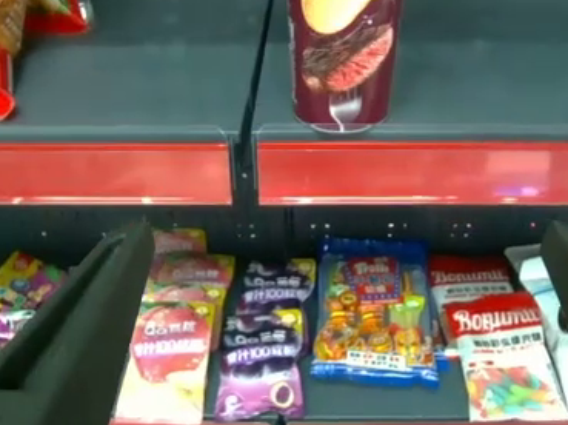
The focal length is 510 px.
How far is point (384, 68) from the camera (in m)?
0.298
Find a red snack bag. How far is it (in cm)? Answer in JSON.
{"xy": [59, 13], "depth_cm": 43.9}
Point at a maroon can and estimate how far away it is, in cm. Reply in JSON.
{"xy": [342, 5], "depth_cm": 26.7}
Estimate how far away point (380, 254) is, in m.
0.753
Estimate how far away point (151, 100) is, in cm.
36.0
